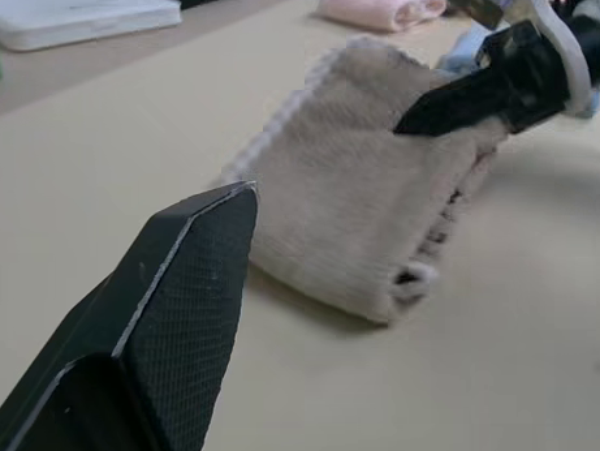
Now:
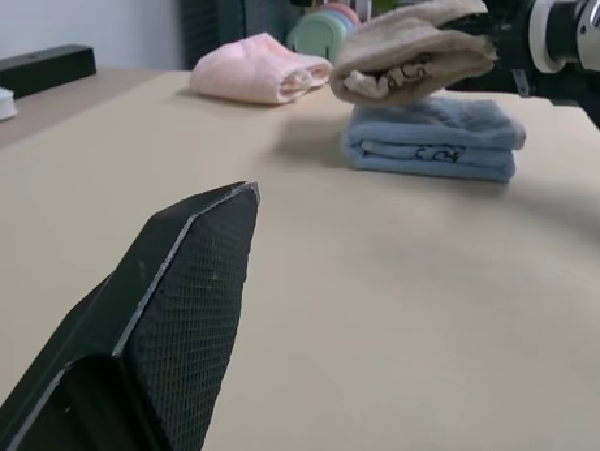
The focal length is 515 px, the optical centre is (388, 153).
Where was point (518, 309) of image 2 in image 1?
[565, 213]
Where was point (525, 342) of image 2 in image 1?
[563, 235]
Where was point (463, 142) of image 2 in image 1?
hidden
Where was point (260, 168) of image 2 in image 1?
hidden
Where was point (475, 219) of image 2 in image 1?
[548, 143]
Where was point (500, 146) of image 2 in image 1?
hidden
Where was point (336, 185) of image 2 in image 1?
hidden
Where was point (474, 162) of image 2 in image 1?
hidden
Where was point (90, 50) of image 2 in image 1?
out of view
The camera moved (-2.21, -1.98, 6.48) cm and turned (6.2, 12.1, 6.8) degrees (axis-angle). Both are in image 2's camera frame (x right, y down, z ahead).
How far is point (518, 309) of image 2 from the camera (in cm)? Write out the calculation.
Same point in image 1: (565, 213)
Lens distortion: small
Without the rotation = (565, 213) rotated by (-6.2, -12.1, -6.8) degrees = (461, 252)
Shift in x = 461 - 518 = -57 px
Pixels from centre = 461 - 388 = 73 px
Depth = (focal length * move right - pixels from centre * move ahead) / shift = (515 * (-2.21) - 73 * 6.48) / (-57) = (-1138.15 - 473.04) / (-57) = -1611.19 / (-57) = 28.3 cm
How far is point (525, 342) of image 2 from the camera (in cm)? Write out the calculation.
Same point in image 1: (563, 235)
Lens distortion: small
Without the rotation = (563, 235) rotated by (-6.2, -12.1, -6.8) degrees = (462, 273)
Shift in y = 273 - 342 = -69 px
Pixels from centre = 273 - 153 = 120 px
Depth = (focal length * move down - pixels from centre * move ahead) / shift = (515 * (-1.98) - 120 * 6.48) / (-69) = (-1019.7 - 777.6) / (-69) = -1797.3 / (-69) = 26.0 cm
